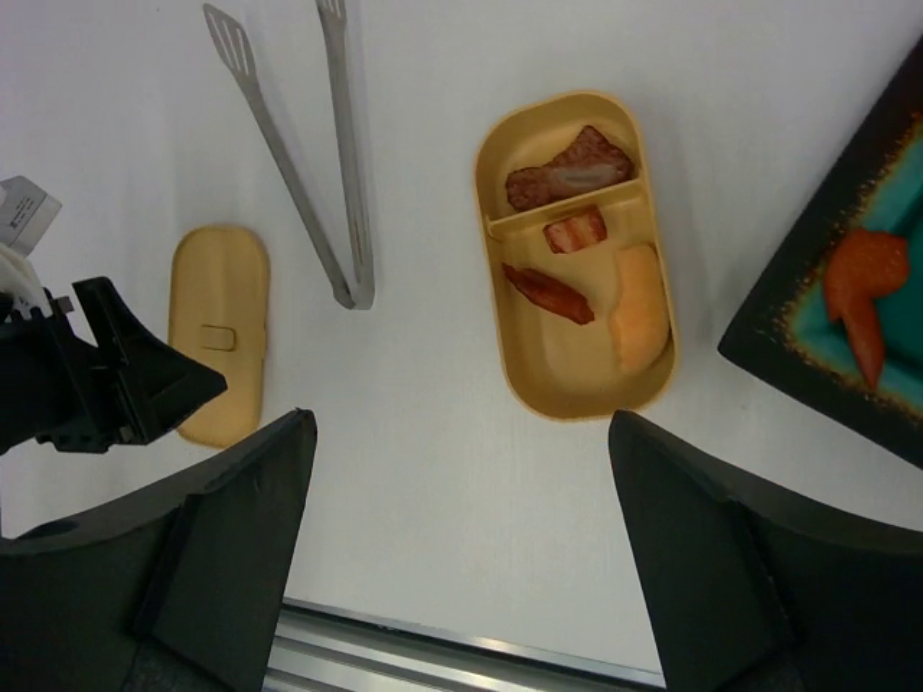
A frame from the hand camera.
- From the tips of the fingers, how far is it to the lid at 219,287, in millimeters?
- Looks like 393 millimeters.
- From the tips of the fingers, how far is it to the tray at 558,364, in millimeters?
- Looks like 227 millimeters.
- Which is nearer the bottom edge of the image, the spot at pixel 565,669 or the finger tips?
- The spot at pixel 565,669 is nearer the bottom of the image than the finger tips.
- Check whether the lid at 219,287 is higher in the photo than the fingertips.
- Yes.
